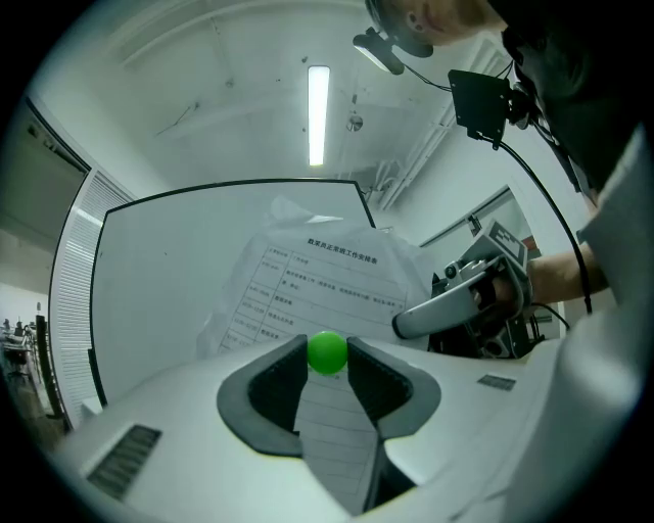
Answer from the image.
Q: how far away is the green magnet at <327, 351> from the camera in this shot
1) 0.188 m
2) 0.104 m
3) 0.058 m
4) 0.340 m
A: 2
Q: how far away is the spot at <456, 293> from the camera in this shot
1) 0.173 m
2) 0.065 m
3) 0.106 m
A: 3
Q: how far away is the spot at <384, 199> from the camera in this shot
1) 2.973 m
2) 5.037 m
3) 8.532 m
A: 1
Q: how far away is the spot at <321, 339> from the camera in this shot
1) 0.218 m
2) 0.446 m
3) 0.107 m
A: 3
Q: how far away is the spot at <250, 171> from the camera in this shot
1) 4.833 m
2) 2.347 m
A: 2
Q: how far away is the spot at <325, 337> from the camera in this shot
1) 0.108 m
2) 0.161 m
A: 1
